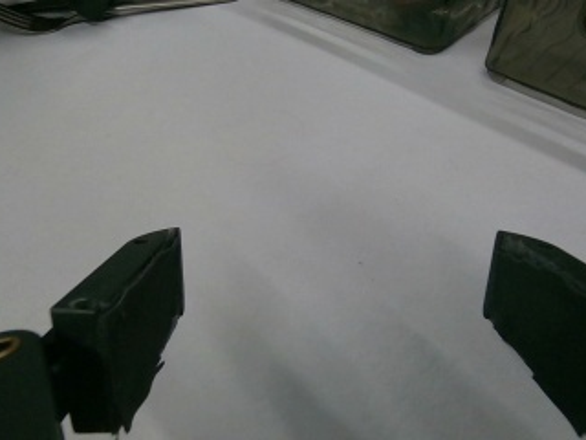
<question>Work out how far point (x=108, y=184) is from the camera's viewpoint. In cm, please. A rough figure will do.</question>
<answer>around 18 centimeters</answer>
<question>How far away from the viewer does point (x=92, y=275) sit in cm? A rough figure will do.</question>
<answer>around 7 centimeters</answer>
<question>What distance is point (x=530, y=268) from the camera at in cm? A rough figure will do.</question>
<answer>around 8 centimeters</answer>
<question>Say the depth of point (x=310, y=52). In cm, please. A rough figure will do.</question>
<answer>around 23 centimeters</answer>
